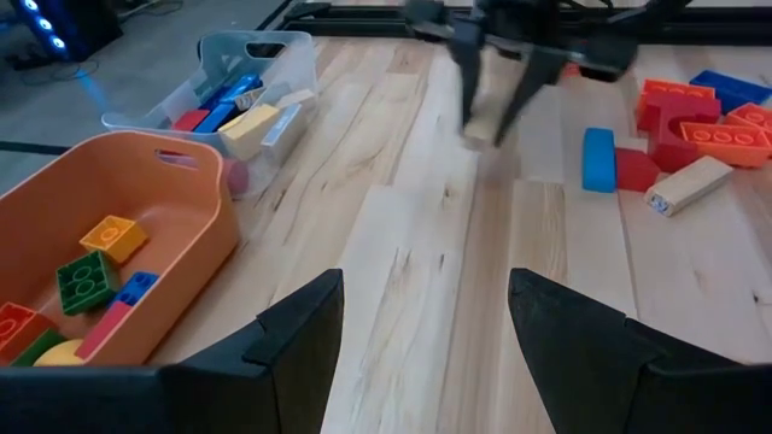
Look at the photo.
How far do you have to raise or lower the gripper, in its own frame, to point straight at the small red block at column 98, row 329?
Down by 4.0 in.
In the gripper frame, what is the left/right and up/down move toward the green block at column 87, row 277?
Left by 9.5 in and down by 3.4 in.
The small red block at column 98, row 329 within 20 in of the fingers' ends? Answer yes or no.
Yes.
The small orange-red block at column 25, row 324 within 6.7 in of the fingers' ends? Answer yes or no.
No.
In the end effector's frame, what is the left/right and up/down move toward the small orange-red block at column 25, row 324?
Left by 10.4 in and down by 4.1 in.
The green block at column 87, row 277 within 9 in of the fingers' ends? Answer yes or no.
No.
